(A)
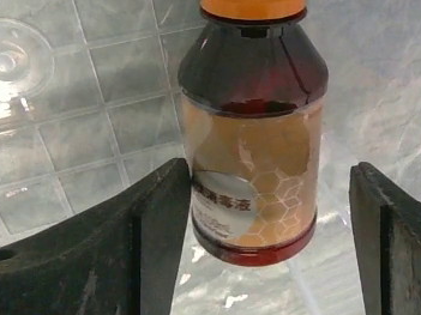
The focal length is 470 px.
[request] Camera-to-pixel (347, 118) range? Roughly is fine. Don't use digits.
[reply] Nineteen centimetres.
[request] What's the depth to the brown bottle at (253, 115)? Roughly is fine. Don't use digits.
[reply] Twelve centimetres.
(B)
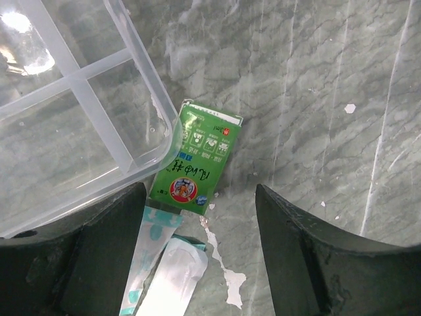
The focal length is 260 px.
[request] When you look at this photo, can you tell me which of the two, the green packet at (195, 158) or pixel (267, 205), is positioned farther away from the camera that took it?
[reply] The green packet at (195, 158).
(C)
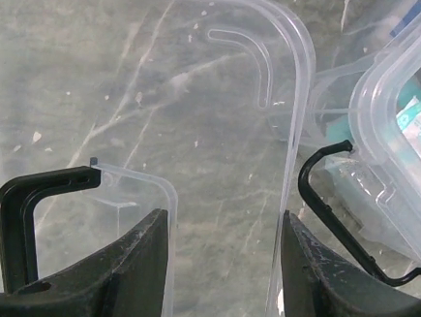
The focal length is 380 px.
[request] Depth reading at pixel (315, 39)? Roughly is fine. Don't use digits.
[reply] Twenty-eight centimetres.
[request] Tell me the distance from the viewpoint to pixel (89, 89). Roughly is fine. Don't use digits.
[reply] Twenty-five centimetres.
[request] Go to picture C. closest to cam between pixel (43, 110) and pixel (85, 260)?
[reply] Pixel (85, 260).
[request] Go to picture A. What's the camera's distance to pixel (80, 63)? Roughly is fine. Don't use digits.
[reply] Fifteen centimetres.
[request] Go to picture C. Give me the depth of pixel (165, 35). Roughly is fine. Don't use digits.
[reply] Twenty-six centimetres.
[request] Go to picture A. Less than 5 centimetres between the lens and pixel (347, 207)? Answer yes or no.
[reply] No.
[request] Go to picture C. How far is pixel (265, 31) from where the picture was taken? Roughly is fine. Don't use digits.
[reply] Twenty-seven centimetres.
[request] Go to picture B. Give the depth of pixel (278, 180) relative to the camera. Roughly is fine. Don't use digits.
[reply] Seventeen centimetres.
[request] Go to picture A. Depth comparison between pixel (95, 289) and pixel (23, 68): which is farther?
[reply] Pixel (23, 68).
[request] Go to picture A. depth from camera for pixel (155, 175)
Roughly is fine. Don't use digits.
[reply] Thirteen centimetres.
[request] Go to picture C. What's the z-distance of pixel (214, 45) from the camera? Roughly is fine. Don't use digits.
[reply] Twenty-six centimetres.
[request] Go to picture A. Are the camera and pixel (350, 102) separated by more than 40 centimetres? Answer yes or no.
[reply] No.
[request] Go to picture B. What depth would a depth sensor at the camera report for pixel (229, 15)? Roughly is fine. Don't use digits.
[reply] Fourteen centimetres.
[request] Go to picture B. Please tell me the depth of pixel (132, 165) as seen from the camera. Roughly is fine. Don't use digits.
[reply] Sixteen centimetres.
